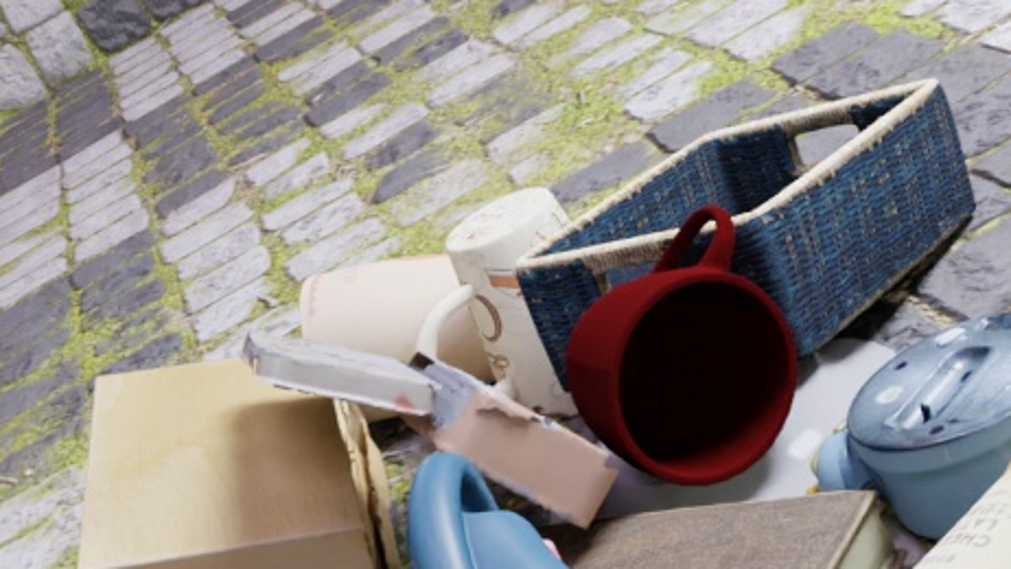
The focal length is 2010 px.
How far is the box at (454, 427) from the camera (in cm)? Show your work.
Edges: (247, 338), (601, 504)
Actual size ≈ 16.9 cm
Size in the image = sqrt((601 - 247)^2 + (504 - 338)^2) = 391 px
Depth = focal length * actual size / size in the image = 2010 * 16.9 / 391 = 86.9 cm
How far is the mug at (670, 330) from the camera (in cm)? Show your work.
Edges: (606, 446), (768, 295)
Actual size ≈ 9.3 cm
Size in the image = sqrt((768 - 606)^2 + (446 - 295)^2) = 221 px
Depth = focal length * actual size / size in the image = 2010 * 9.3 / 221 = 84.6 cm
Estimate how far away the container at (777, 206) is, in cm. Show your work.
Edges: (522, 296), (972, 183)
Actual size ≈ 21.9 cm
Size in the image = sqrt((972 - 522)^2 + (296 - 183)^2) = 464 px
Depth = focal length * actual size / size in the image = 2010 * 21.9 / 464 = 94.9 cm
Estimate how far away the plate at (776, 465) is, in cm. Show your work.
Edges: (600, 515), (894, 352)
Actual size ≈ 14.9 cm
Size in the image = sqrt((894 - 600)^2 + (515 - 352)^2) = 336 px
Depth = focal length * actual size / size in the image = 2010 * 14.9 / 336 = 89.1 cm
